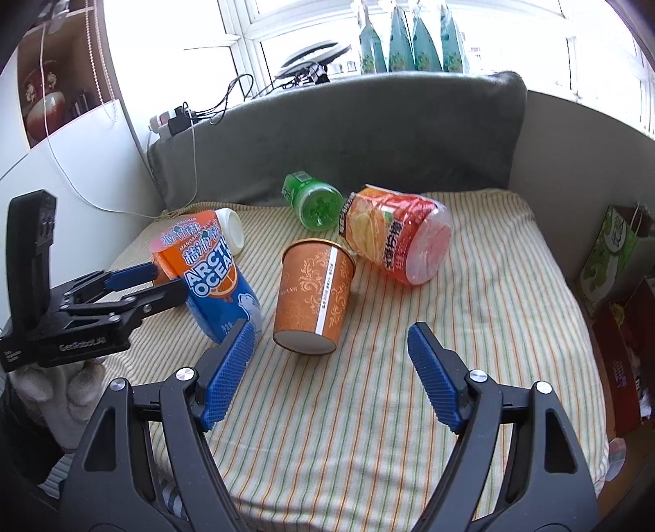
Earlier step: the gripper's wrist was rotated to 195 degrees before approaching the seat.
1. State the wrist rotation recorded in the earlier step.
195 degrees
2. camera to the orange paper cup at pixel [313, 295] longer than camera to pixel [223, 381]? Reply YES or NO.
YES
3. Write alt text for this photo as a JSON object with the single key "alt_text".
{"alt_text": "A black gripper with blue pads reaches toward a paper cup, a green bottle and snack containers on a striped cloth."}
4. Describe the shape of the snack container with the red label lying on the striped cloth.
Cylindrical
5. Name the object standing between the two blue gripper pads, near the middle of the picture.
It is a paper cup.
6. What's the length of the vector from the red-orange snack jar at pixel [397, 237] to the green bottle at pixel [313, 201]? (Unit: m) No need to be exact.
~0.15 m
